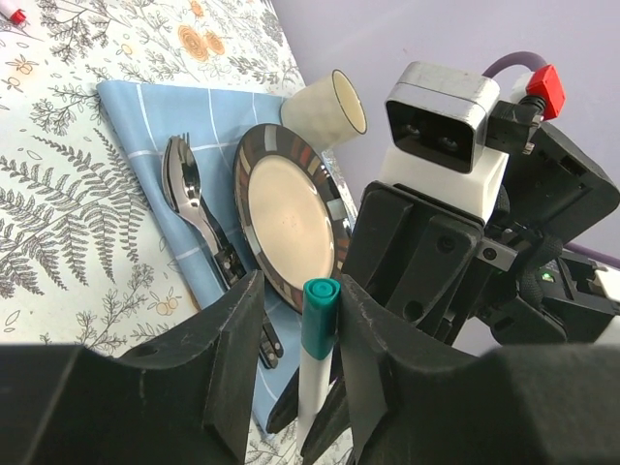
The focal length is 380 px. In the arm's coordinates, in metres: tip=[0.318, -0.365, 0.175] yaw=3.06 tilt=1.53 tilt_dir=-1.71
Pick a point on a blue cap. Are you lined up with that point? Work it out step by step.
Blue cap: pixel (320, 312)
Spot straight below the gripper: (88, 351)
Gap right in the picture ~ -0.008 m, after correcting for the viewing angle (in raw pixels, the point is right of the landing spot)
Gap up in the picture ~ -0.019 m, after correcting for the viewing angle (in raw pixels, the point is above the landing spot)
Picture right, in the arm's axes = (cos(yaw), sin(yaw)) = (cos(3.06), sin(3.06)) = (-0.997, 0.082)
Picture up, in the arm's axes = (-sin(yaw), cos(yaw)) = (-0.082, -0.997)
Move = gap right * picture right + gap up * picture up = -0.008 * (-0.997, 0.082) + (-0.019) * (-0.082, -0.997) = (0.010, 0.018) m
Target = tip + move = (0.318, -0.365) + (0.010, 0.018) = (0.328, -0.347) m
Distance to move = sqrt(0.010**2 + 0.018**2) = 0.021 m
Lined up (within 0.02 m)? 0.021 >= 0.02, so no
